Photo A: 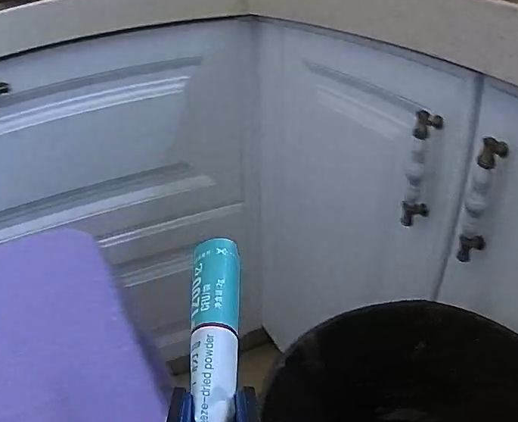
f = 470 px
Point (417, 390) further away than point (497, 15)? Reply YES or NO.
YES
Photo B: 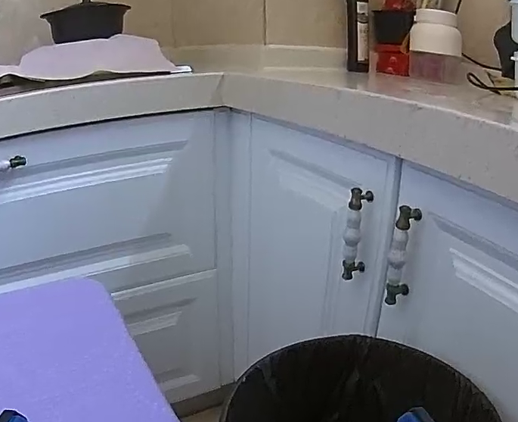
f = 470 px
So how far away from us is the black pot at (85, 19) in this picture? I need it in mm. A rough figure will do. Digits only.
865
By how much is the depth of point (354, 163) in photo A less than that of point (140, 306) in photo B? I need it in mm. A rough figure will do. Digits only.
297
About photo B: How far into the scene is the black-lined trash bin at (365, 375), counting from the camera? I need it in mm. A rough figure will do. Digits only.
483
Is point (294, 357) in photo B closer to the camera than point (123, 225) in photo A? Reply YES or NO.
YES
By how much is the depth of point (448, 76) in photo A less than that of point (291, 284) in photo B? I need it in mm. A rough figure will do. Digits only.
353
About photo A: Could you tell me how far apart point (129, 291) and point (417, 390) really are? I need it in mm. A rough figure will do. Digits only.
528
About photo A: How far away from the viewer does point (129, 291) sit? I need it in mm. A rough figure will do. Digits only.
769
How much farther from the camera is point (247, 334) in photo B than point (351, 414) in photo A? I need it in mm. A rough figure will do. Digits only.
540
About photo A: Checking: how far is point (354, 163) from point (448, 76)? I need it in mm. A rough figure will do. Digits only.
187
